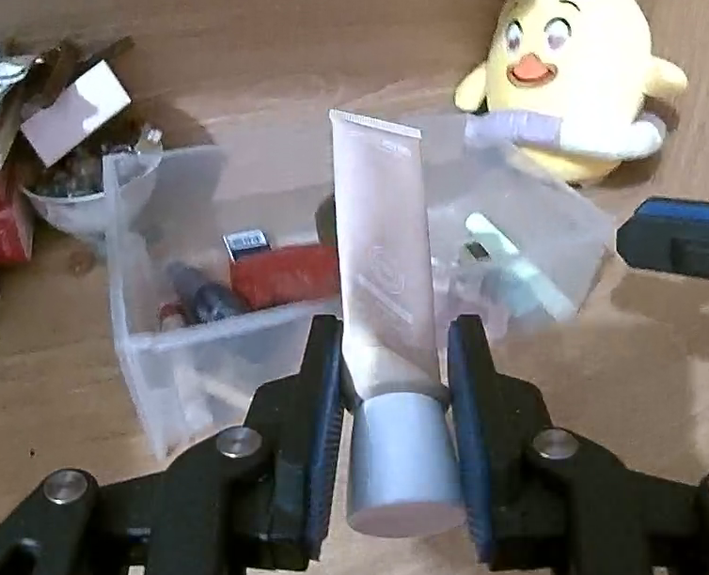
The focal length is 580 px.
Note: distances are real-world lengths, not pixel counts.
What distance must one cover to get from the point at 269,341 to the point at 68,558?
180 millimetres

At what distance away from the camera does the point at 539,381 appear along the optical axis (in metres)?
0.304

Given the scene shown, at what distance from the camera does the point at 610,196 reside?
0.461 meters

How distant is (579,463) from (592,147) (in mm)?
359

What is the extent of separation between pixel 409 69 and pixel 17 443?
42.7 centimetres

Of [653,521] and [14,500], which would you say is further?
[14,500]

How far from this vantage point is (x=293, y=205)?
38.8cm

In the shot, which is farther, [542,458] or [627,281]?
[627,281]

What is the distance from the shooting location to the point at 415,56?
481mm

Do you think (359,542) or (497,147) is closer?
(359,542)

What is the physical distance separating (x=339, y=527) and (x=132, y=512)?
17.9 centimetres

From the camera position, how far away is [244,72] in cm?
43.0

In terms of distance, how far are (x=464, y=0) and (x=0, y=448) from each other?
490mm

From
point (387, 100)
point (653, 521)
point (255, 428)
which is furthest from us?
point (387, 100)

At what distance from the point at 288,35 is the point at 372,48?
78mm

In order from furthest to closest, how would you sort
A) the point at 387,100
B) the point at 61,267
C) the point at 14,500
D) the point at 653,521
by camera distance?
the point at 387,100
the point at 61,267
the point at 14,500
the point at 653,521

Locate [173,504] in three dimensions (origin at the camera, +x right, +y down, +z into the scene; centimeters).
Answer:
(-2.4, 3.0, 7.2)

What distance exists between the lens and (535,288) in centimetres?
29.6

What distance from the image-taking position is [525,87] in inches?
16.39

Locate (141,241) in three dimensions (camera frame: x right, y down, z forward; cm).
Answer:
(-13.7, -2.6, 35.4)

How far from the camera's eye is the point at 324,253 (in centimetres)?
31.7

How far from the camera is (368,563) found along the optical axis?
22.4 centimetres

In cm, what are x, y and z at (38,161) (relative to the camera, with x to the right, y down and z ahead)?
(-21.2, -7.5, 33.6)
